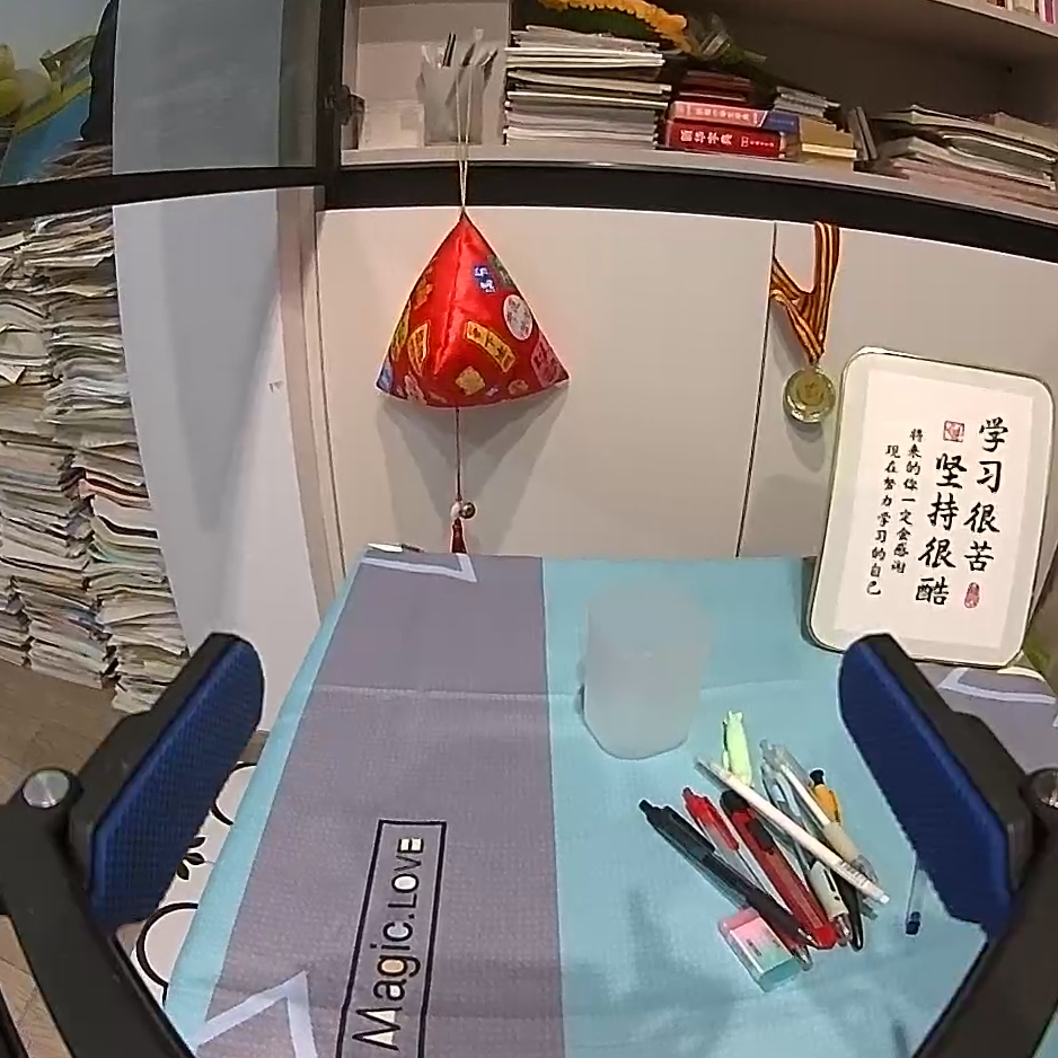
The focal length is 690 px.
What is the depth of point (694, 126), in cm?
70.3
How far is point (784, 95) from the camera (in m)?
0.836
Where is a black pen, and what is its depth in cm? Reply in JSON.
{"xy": [666, 818], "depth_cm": 35.3}
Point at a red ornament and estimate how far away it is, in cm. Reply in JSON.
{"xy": [472, 344], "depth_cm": 63.2}
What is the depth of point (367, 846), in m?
0.326
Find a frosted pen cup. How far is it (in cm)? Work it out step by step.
Position in the image: (634, 695)
Edges: (582, 665), (703, 676)
Apparent size = sqrt((703 - 582)^2 + (676 - 665)^2) = 121 px
Physical size ≈ 7.4 cm
Distance from the camera = focal length * physical size / apparent size = 690 * 7.4 / 121 = 42.2 cm
